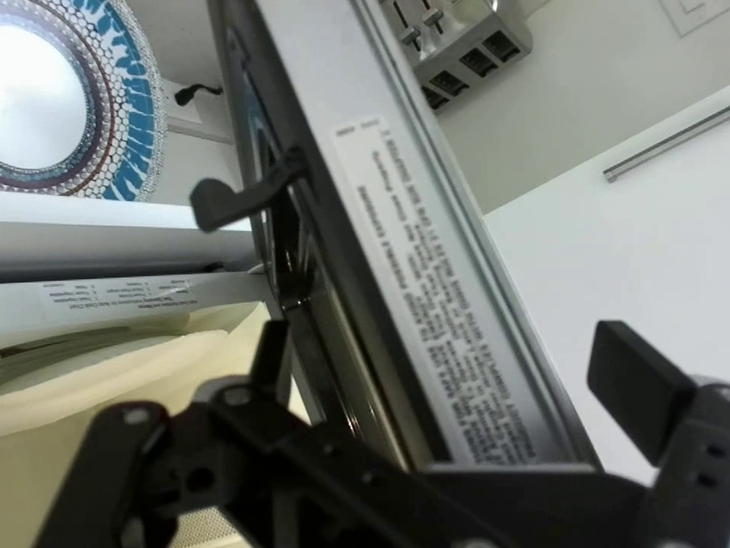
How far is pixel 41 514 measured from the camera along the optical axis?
1.758ft

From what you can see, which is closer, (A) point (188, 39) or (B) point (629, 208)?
(B) point (629, 208)

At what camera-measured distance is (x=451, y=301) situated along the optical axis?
0.133 m

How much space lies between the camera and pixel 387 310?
0.424 ft

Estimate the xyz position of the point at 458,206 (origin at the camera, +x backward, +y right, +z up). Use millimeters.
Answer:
(-140, 23, 17)

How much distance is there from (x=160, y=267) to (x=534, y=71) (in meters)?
0.886

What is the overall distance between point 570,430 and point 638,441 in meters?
0.020

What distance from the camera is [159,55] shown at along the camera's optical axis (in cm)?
95.8

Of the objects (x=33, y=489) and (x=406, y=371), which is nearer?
(x=406, y=371)

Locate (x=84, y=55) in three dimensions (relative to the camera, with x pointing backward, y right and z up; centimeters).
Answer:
(-73.9, -38.1, 29.6)

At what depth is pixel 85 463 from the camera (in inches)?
3.60

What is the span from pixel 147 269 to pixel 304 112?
0.349 m

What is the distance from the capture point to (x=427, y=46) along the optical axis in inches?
36.78

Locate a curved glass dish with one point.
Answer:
(45, 373)

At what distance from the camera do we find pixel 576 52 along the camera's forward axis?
41.70 inches

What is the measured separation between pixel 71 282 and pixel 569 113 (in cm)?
95.8

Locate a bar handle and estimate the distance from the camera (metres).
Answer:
[675,143], 0.735 metres

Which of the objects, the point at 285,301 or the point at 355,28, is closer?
the point at 355,28

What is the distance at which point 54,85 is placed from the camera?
0.711 m
